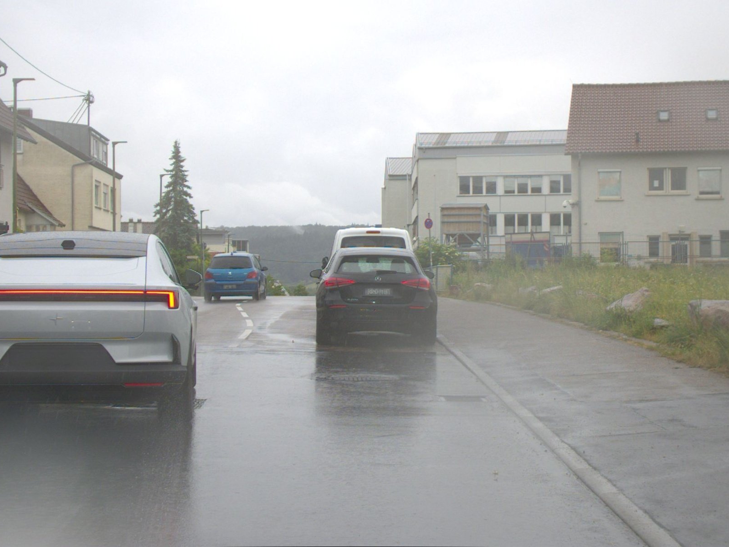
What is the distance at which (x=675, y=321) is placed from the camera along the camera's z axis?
72.2 feet

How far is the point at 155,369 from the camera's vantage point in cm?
1139

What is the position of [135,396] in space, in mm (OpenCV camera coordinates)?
(-1659, 885, 11291)

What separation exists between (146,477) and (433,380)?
1153cm

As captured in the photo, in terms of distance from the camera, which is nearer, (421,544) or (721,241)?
(421,544)

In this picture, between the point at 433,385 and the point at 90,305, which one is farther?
the point at 433,385

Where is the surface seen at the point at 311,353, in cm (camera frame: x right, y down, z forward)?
(-77, 115, 2264)

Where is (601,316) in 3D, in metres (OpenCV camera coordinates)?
(4.02, 0.72, 26.50)

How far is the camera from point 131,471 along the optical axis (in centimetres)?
1124

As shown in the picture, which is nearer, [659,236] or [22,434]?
[22,434]

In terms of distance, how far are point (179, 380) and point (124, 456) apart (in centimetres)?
75

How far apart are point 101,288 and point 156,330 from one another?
507mm

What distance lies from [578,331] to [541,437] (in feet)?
40.9

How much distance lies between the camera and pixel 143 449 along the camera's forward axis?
11.3 metres

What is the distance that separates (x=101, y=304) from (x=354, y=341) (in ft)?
41.2

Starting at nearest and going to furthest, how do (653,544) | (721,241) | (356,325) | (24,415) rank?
1. (653,544)
2. (24,415)
3. (356,325)
4. (721,241)

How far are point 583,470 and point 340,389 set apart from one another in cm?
1225

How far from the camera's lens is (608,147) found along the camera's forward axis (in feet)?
257

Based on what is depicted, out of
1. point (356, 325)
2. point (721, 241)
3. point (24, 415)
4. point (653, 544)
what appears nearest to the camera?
point (653, 544)

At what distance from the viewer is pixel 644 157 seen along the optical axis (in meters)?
78.2

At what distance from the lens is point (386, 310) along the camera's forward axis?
22.3m

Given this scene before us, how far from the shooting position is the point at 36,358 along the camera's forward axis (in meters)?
11.2

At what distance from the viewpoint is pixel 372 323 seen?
22423 millimetres
